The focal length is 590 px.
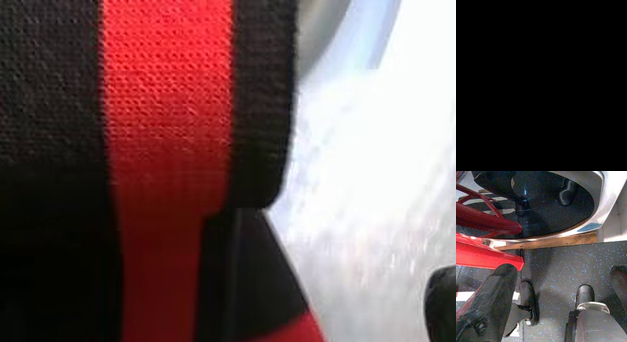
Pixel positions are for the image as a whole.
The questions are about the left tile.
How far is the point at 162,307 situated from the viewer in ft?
0.268

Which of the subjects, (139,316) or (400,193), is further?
(400,193)

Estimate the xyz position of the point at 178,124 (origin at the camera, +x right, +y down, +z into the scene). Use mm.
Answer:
(-6, -5, 69)

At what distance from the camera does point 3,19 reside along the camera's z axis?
0.071 metres

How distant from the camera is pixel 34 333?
8.8cm

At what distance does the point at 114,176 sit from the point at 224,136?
0.57 inches

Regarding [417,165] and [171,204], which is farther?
[417,165]

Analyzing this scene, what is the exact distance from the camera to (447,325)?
9.7 cm

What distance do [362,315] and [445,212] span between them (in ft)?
0.189

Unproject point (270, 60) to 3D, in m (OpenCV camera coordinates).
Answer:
(0.005, -0.013, 0.071)

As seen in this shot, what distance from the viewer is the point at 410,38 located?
233 mm

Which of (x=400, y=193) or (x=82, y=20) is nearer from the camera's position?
(x=82, y=20)

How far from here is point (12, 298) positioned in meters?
0.083

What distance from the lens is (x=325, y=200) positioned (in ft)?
0.657

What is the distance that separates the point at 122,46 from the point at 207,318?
0.039 meters

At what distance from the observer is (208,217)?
7.1cm

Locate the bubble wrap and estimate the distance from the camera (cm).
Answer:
(404,217), 21.2 cm

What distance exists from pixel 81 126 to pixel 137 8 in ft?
0.051
